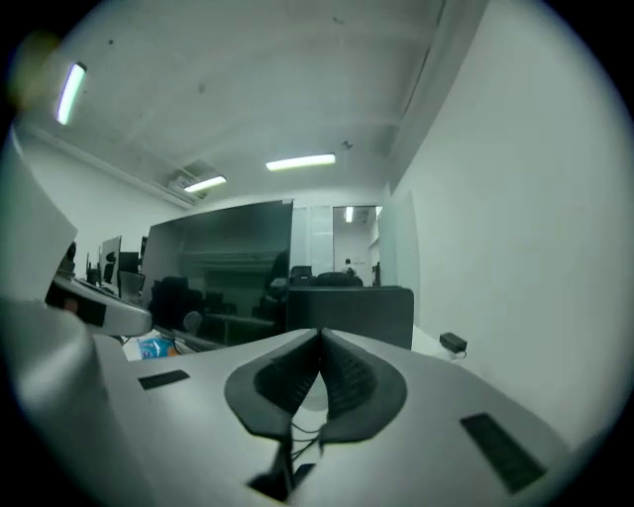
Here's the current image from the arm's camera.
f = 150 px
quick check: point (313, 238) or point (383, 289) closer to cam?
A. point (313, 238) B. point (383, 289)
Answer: B
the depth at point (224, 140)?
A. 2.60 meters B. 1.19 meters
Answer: A
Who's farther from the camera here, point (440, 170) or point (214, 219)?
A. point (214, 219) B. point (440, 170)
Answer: B
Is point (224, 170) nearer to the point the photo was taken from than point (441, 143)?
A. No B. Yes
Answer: A
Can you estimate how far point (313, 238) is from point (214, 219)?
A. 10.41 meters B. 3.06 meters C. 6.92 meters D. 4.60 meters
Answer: B
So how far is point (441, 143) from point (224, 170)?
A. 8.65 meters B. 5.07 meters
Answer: B
